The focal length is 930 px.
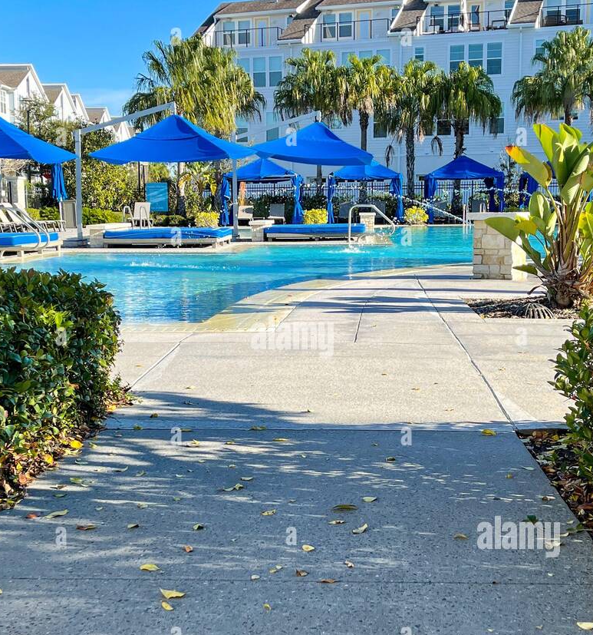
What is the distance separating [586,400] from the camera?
5.08m

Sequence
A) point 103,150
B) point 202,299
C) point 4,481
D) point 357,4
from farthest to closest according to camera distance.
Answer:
point 357,4, point 103,150, point 202,299, point 4,481

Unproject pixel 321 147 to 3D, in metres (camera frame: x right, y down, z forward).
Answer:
(0.73, -5.05, 28.14)

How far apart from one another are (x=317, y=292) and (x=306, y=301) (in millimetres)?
1442

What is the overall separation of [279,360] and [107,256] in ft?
61.6

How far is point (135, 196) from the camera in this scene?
47885mm

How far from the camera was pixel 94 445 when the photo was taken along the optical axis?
623 cm

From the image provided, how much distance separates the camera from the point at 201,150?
87.4 ft

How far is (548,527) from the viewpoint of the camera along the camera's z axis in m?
4.64

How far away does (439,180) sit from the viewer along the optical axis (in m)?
57.1

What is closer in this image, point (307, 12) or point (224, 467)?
point (224, 467)

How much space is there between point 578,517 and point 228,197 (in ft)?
128

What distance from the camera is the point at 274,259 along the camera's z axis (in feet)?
86.4

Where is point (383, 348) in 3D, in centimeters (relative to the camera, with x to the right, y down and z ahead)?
(93, 33, 993)

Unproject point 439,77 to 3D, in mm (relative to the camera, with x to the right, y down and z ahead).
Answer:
(7465, -12531, 49748)

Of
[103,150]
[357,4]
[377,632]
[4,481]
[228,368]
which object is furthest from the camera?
[357,4]

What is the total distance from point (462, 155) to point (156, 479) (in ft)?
149

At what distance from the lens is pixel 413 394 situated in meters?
7.72

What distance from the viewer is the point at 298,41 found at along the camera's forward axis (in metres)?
58.5

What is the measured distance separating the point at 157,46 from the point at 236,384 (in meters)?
40.6

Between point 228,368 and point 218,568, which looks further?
point 228,368

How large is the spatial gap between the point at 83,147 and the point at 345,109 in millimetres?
14709
